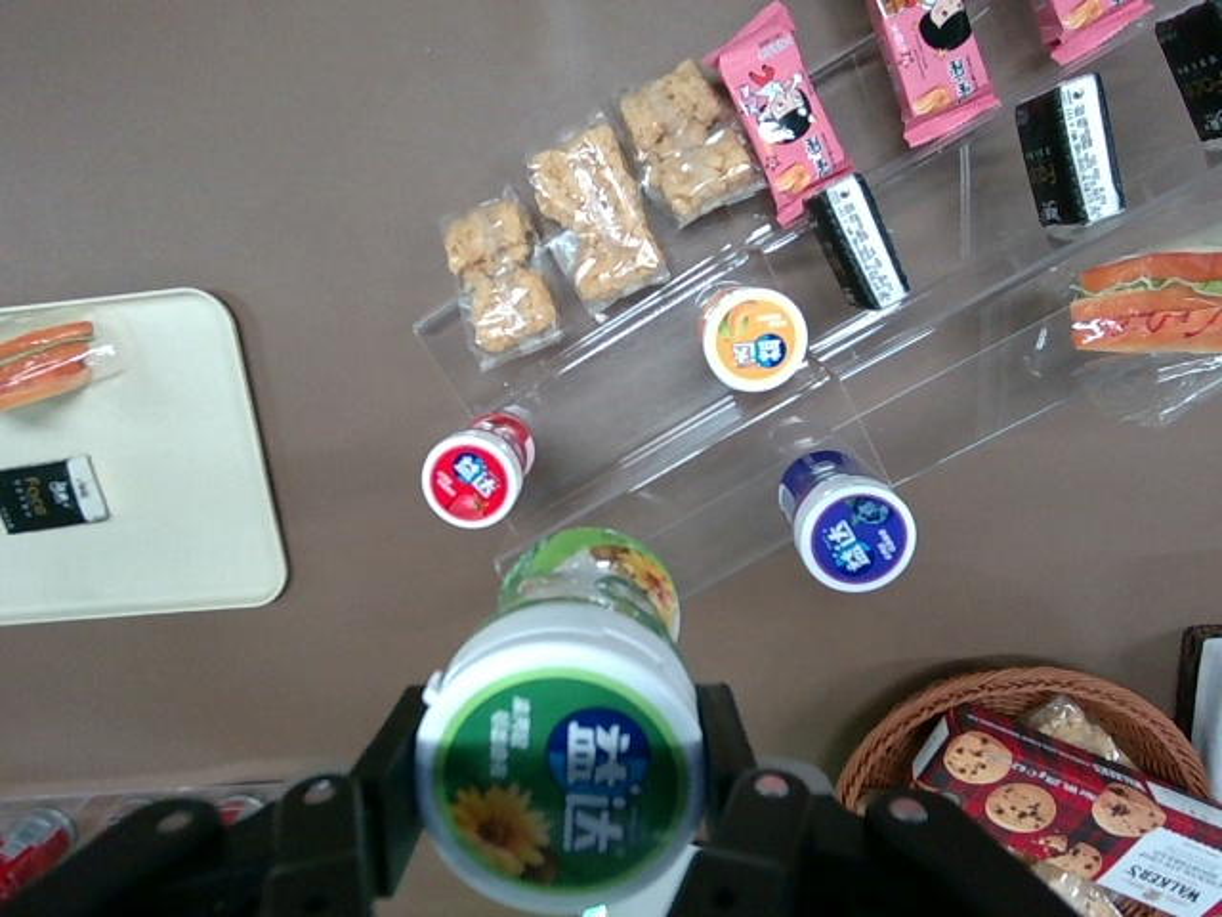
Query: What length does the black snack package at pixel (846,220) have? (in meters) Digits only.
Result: 0.073
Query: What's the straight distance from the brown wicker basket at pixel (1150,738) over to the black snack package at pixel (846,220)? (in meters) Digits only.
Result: 0.478
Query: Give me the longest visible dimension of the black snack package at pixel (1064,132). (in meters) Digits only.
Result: 0.072
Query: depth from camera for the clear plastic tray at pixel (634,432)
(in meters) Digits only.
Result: 0.577
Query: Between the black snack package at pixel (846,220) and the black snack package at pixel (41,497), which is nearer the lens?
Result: black snack package at pixel (846,220)
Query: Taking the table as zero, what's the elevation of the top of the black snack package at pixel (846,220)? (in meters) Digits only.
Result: 0.142
